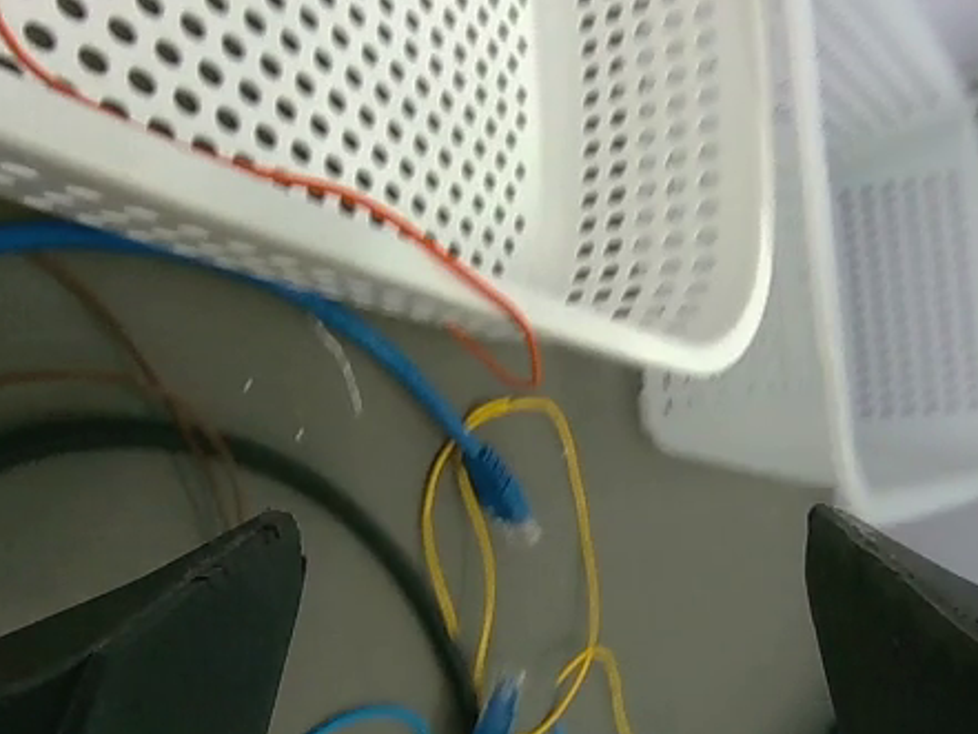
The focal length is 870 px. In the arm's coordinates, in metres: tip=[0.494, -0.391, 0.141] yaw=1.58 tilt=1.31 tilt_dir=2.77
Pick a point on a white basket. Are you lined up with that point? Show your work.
White basket: at (524, 63)
Where the gripper would land, going straight down: (182, 559)
Offset right in the picture ≈ 0.116 m
Offset up in the picture ≈ 0.201 m
Picture right, in the arm's axes = (cos(yaw), sin(yaw)) = (cos(1.58), sin(1.58)) = (-0.009, 1.000)
Picture up, in the arm's axes = (-sin(yaw), cos(yaw)) = (-1.000, -0.009)
Move = offset right × picture right + offset up × picture up = 0.116 × (-0.009, 1.000) + 0.201 × (-1.000, -0.009) = (-0.202, 0.114) m
New position = tip + move = (0.494, -0.391) + (-0.202, 0.114) = (0.292, -0.277) m
Length of the move = √((-0.202)² + 0.114²) = 0.232 m
Lined up (within 0.02 m)? 0.232 ≥ 0.02, so no
